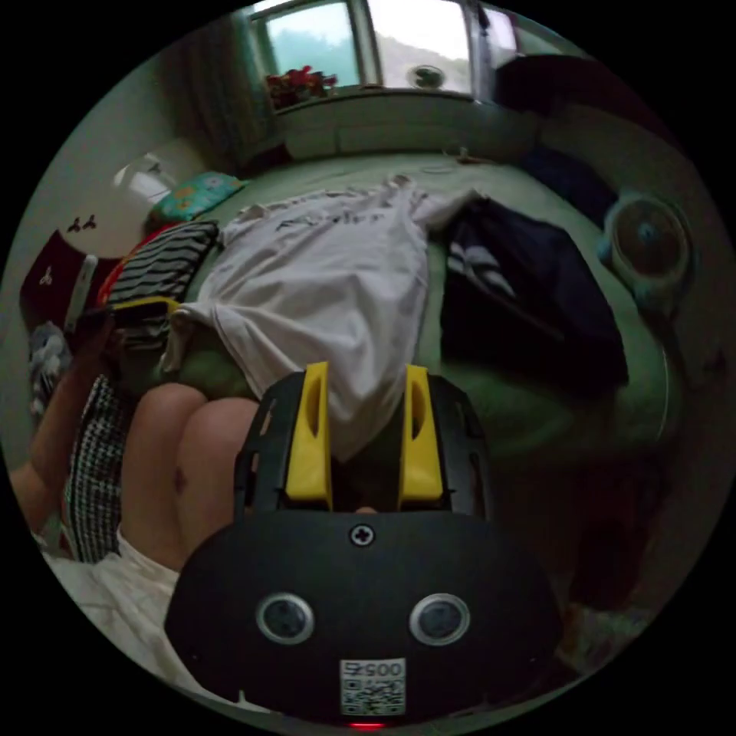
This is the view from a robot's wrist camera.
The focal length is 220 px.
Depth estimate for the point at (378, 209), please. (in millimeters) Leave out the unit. 484
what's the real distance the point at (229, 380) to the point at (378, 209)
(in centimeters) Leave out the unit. 55
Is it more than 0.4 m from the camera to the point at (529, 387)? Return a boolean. False
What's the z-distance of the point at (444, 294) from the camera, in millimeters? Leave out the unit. 314
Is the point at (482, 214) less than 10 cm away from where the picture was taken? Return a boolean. False
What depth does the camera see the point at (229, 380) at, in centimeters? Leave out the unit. 33
